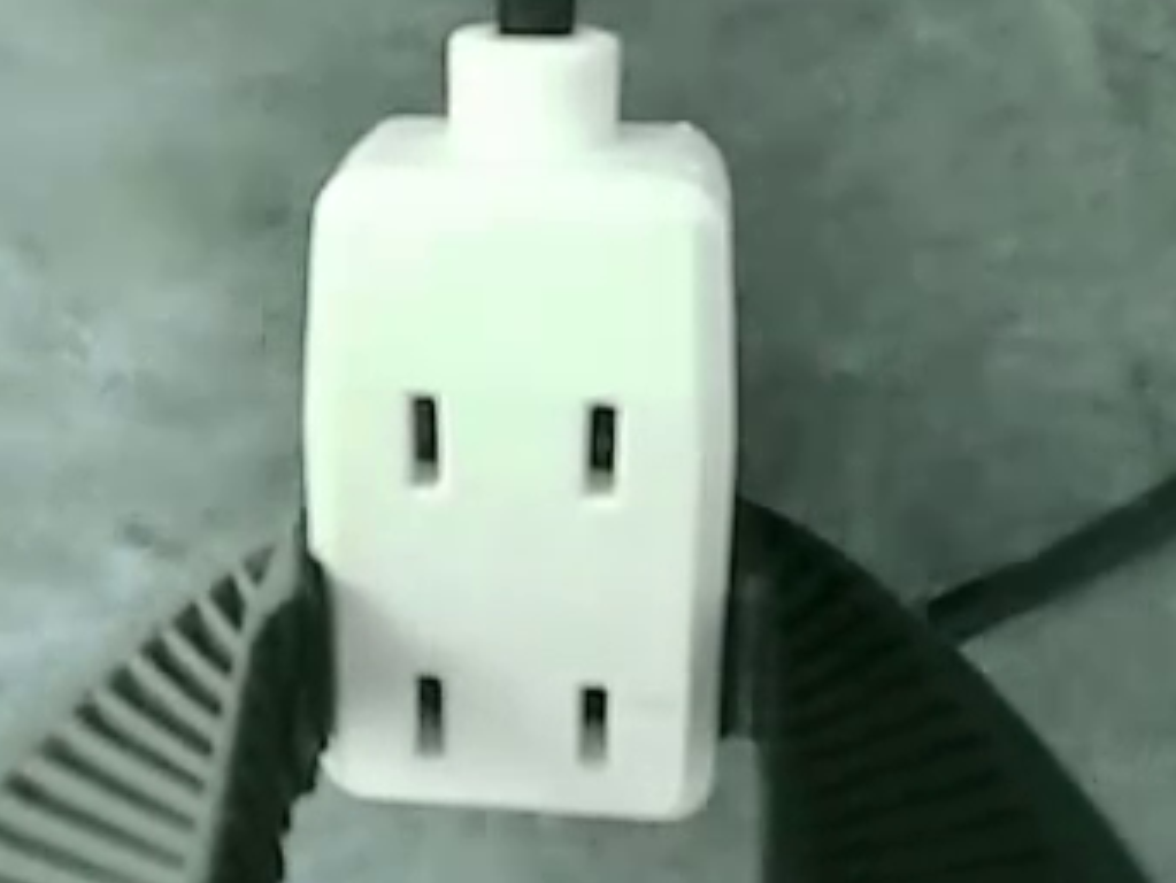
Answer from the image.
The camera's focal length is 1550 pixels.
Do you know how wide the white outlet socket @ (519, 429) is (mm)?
30 mm

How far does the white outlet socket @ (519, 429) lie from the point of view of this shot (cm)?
10.8 cm

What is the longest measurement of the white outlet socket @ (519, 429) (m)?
0.056 m

